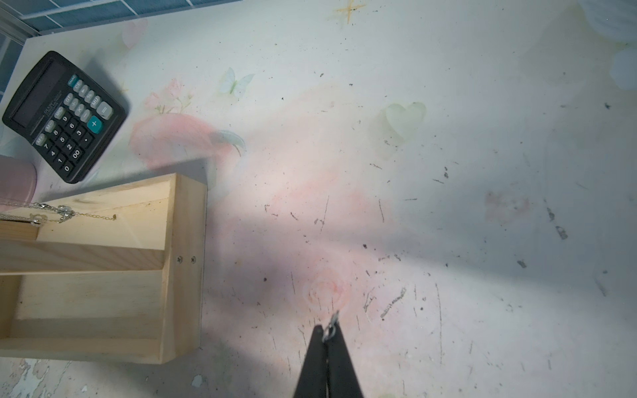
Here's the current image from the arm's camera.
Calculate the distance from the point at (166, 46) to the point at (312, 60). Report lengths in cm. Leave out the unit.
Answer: 22.9
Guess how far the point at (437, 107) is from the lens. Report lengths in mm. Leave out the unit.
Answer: 196
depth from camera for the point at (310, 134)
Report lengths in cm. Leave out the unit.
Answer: 22.5
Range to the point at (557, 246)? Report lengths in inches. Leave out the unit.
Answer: 6.1
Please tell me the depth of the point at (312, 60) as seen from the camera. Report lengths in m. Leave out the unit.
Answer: 0.241
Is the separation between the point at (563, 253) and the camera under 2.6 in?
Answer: no
